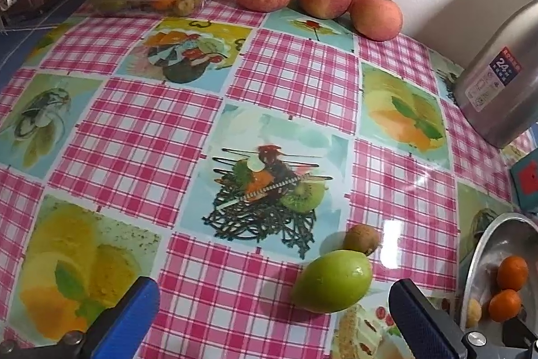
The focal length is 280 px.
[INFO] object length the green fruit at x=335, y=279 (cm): 5
